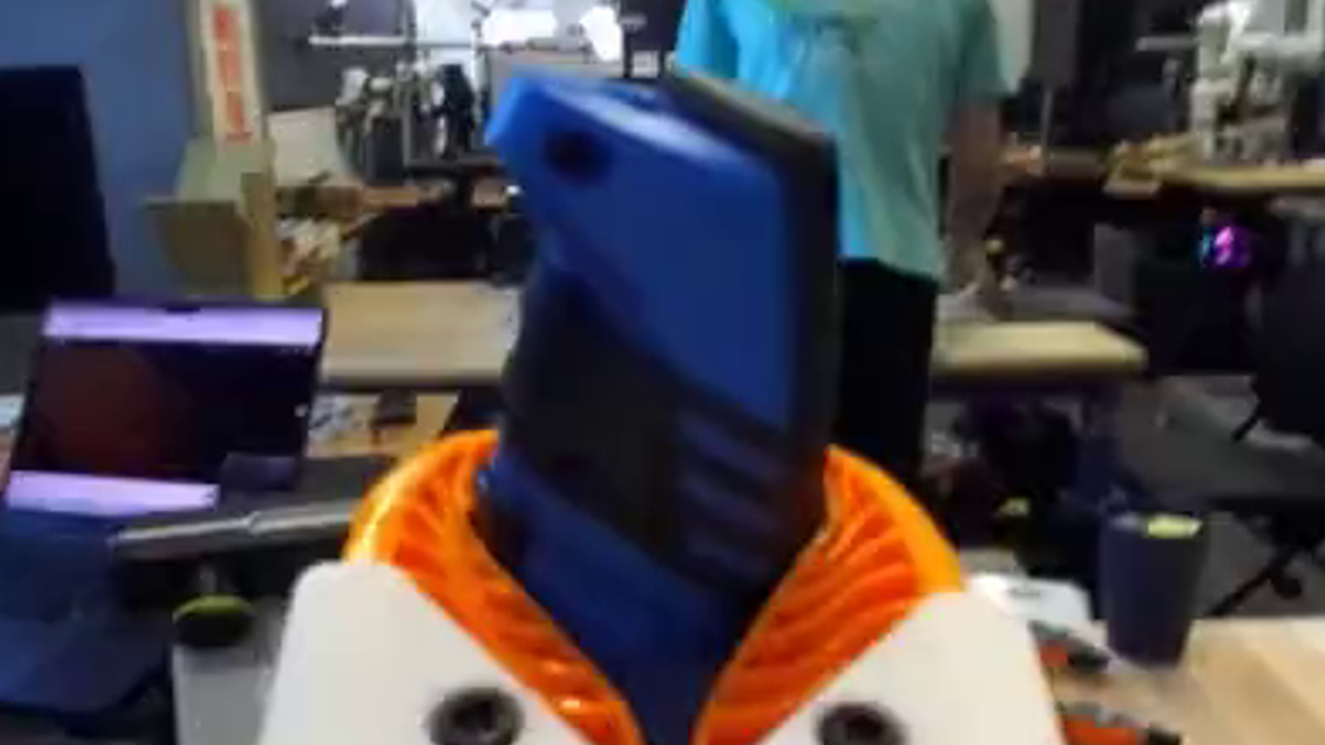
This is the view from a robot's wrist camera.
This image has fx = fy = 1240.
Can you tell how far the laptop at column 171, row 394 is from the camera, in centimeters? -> about 106.2 centimeters
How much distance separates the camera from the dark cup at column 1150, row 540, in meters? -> about 0.864 meters
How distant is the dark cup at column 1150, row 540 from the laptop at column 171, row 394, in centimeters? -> about 79.1 centimeters
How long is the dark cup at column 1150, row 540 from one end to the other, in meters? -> about 0.107 meters
